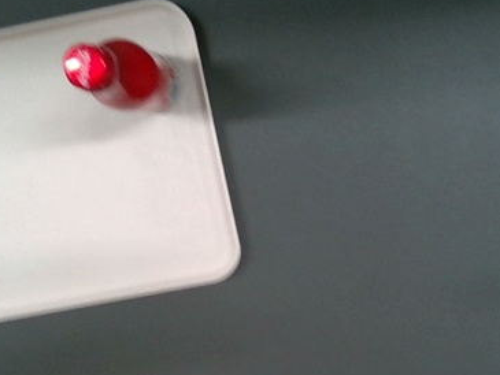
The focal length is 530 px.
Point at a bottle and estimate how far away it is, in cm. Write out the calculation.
Pixel: (126, 78)
Endpoints: (116, 107), (119, 40)
Apparent span = sqrt((119 - 116)^2 + (107 - 40)^2) = 67 px
Physical span: about 4.5 cm
Depth = focal length * physical span / apparent span = 530 * 4.5 / 67 = 35.6 cm
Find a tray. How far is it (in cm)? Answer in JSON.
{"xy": [2, 196], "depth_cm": 51.3}
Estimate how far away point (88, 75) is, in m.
0.31
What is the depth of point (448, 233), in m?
0.53
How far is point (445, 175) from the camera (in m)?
0.51
